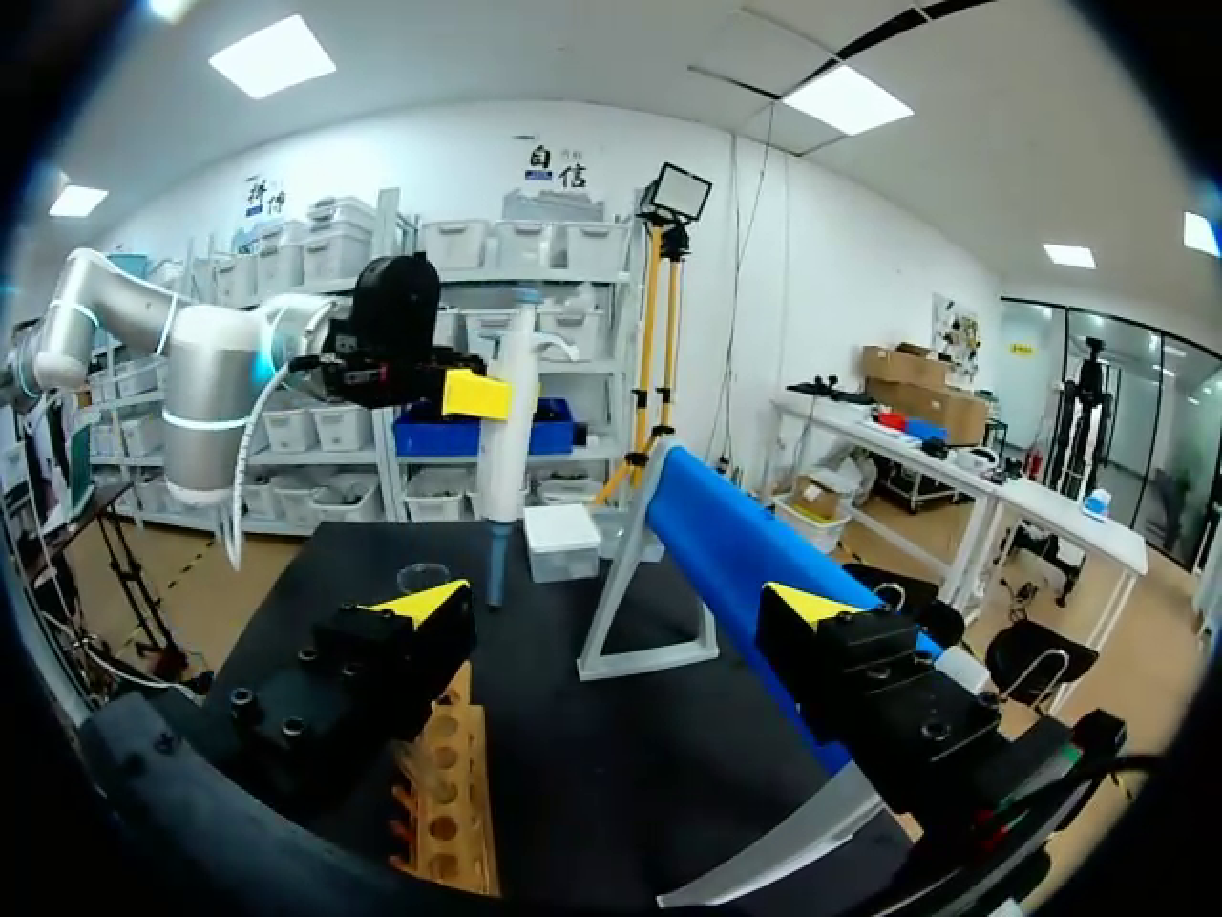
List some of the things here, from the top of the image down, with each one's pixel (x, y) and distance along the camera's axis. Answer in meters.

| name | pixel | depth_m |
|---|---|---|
| white storage bin | [325, 214] | 1.279 |
| white storage bin | [449, 245] | 1.496 |
| white storage bin | [531, 247] | 1.632 |
| white storage bin | [592, 249] | 1.675 |
| white storage bin | [342, 251] | 1.385 |
| white storage bin | [581, 329] | 1.697 |
| white storage bin | [482, 329] | 1.580 |
| cardboard box | [883, 363] | 2.568 |
| cardboard box | [963, 415] | 2.207 |
| white storage bin | [338, 426] | 1.622 |
| white storage bin | [289, 430] | 1.534 |
| blue plastic bin | [457, 436] | 1.700 |
| white storage bin | [293, 491] | 1.576 |
| white storage bin | [434, 493] | 1.885 |
| white storage bin | [350, 497] | 1.779 |
| white storage bin | [827, 535] | 1.950 |
| white storage bin | [564, 543] | 0.561 |

